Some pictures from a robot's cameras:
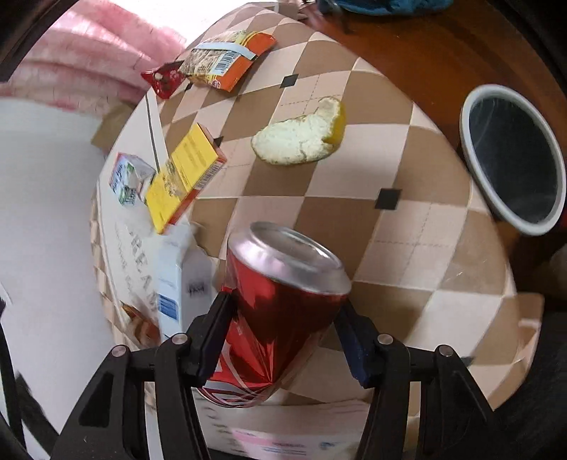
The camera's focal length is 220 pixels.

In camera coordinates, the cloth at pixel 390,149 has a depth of 10.2 centimeters.
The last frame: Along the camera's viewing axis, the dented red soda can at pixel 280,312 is 8.4 centimeters out.
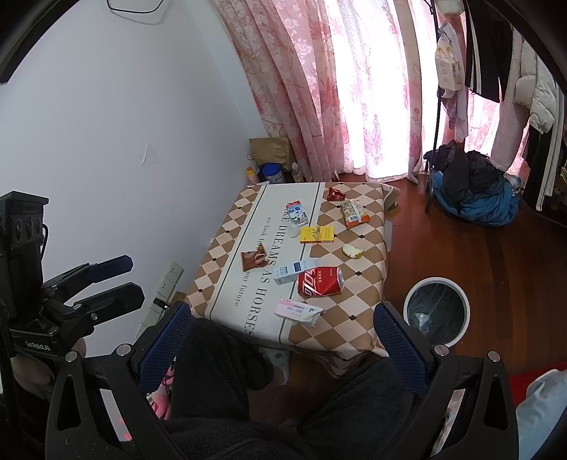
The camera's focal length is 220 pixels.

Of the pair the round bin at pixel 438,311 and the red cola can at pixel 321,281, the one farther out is the round bin.
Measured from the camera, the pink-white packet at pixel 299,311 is 49.4 centimeters away.
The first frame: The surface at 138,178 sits 20.8 centimeters from the camera.
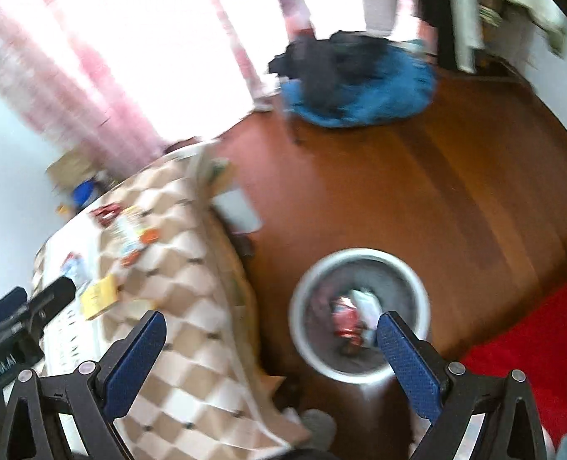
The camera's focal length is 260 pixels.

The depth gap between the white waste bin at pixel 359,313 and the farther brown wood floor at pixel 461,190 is 13.5 centimeters.
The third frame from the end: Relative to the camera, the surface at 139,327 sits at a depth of 19.7 centimeters.
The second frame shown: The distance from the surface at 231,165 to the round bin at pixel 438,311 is 138.8 centimeters.
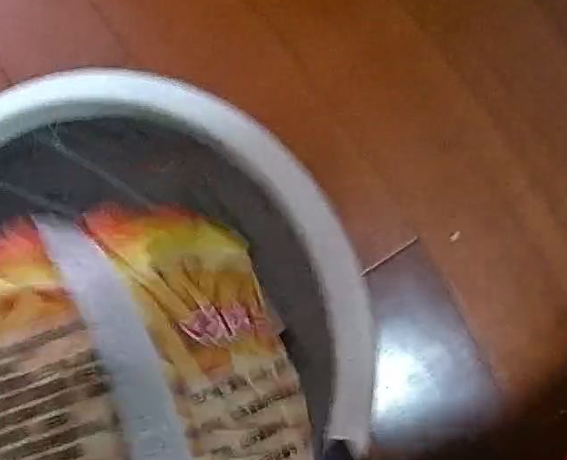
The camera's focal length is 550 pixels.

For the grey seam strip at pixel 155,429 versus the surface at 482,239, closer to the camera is the grey seam strip at pixel 155,429.
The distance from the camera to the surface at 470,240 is 46.1 centimeters.
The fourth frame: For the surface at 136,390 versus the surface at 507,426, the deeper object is the surface at 507,426.
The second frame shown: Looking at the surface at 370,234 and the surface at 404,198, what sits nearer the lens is the surface at 370,234.
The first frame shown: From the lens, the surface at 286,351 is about 8.7 centimeters away.
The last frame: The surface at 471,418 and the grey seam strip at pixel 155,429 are 42.0 centimeters apart.
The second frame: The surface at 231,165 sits 133.8 centimeters from the camera.
